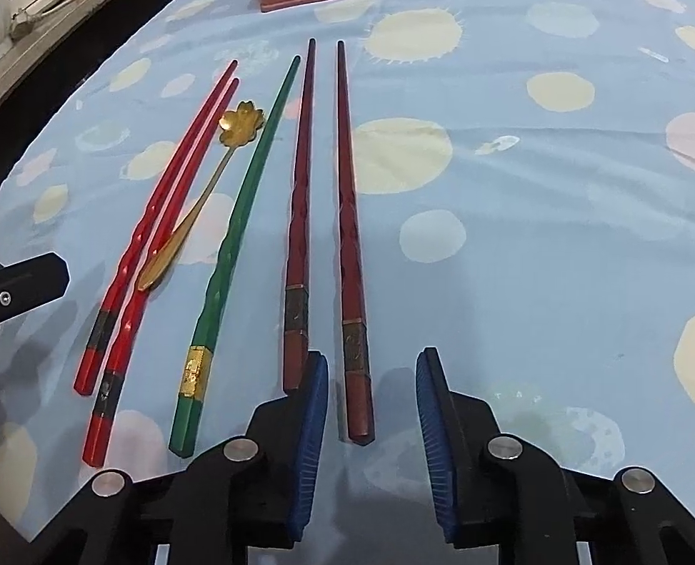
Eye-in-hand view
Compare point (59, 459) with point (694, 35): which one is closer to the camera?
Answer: point (59, 459)
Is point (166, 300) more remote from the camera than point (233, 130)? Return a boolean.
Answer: False
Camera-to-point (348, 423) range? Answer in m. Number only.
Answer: 0.130
